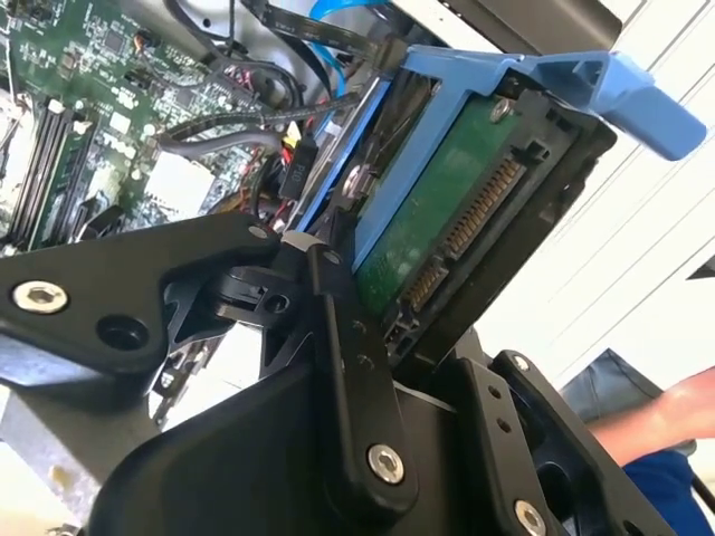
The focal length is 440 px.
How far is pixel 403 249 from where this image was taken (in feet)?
0.383

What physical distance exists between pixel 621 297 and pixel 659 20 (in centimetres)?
23.7

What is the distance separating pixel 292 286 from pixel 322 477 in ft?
0.170

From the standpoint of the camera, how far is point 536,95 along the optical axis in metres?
0.088

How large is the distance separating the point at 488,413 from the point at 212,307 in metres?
0.067

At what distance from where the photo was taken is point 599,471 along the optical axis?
0.091 m

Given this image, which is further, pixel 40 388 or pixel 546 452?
pixel 546 452

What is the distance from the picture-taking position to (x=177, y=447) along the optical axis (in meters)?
0.061

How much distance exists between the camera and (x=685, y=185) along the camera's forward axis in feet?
1.214

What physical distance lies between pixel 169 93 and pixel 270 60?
82mm

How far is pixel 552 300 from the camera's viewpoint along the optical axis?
0.428 meters

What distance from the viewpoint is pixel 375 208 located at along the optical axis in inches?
5.42

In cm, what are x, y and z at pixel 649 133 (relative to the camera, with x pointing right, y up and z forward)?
(5.3, 2.4, 8.0)

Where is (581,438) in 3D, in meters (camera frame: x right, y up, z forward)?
(0.051, -0.039, 0.098)

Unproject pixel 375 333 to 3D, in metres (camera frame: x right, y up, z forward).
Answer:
(0.004, -0.014, 0.093)

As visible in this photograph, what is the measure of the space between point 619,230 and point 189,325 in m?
0.399

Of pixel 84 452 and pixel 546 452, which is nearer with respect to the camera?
pixel 84 452

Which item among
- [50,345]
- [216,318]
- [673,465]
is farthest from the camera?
[673,465]

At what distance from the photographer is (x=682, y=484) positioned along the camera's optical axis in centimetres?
71.7

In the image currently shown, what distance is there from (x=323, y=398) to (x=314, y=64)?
0.215 metres

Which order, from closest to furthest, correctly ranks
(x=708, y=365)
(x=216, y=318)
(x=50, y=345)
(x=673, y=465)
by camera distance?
(x=50, y=345) < (x=216, y=318) < (x=708, y=365) < (x=673, y=465)

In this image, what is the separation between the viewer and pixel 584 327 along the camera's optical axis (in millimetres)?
441

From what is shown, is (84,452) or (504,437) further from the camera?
(504,437)
